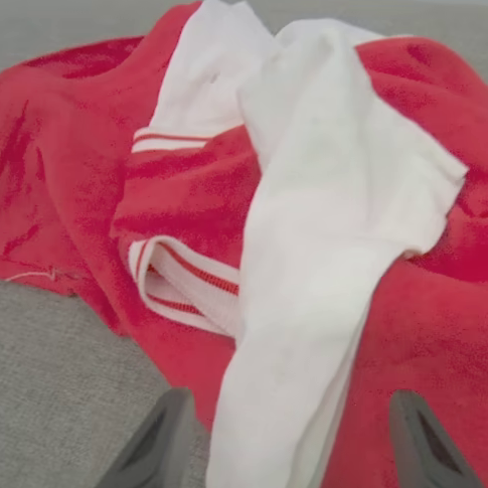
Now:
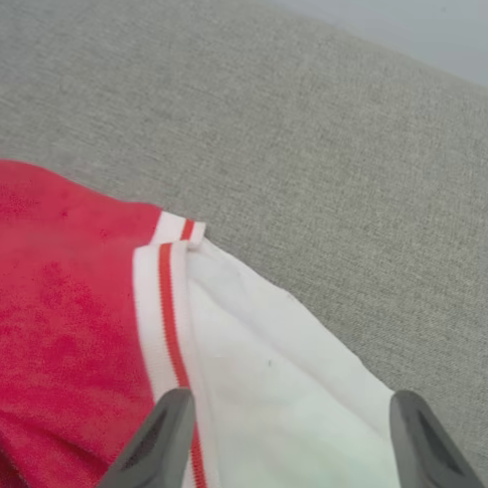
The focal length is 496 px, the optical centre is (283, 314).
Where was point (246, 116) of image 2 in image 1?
out of view
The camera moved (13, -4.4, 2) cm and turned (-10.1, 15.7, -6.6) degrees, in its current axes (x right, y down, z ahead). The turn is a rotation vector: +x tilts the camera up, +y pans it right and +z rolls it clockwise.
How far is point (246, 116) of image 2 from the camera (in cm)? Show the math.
Match in image 1: out of view, so can't triangulate
Estimated depth: about 22.9 cm
